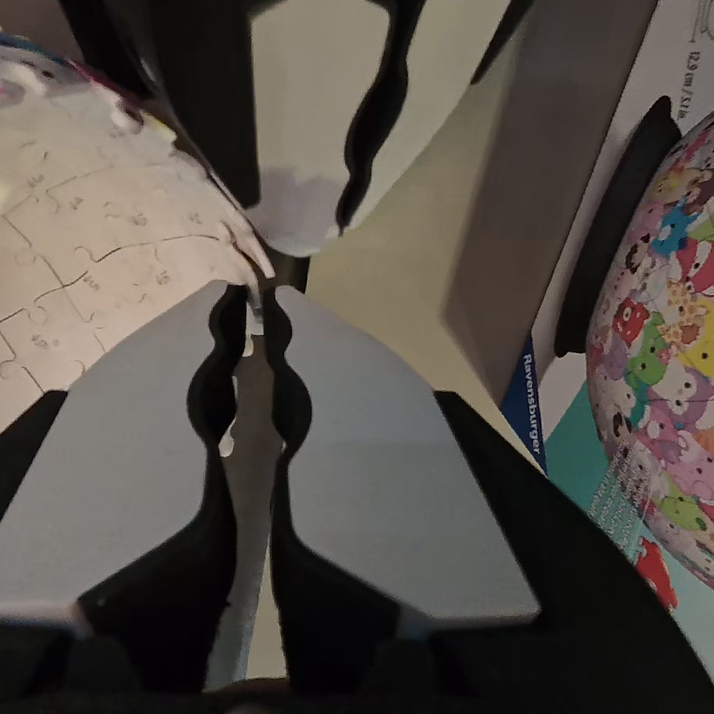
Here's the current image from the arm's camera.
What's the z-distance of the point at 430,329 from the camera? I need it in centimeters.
about 22.2 centimeters
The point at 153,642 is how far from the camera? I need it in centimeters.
about 6.8 centimeters
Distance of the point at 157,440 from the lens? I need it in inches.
about 3.2 inches
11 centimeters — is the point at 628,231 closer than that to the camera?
no
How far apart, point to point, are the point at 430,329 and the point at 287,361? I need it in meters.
about 0.128 meters
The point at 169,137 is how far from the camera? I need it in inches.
about 4.3 inches
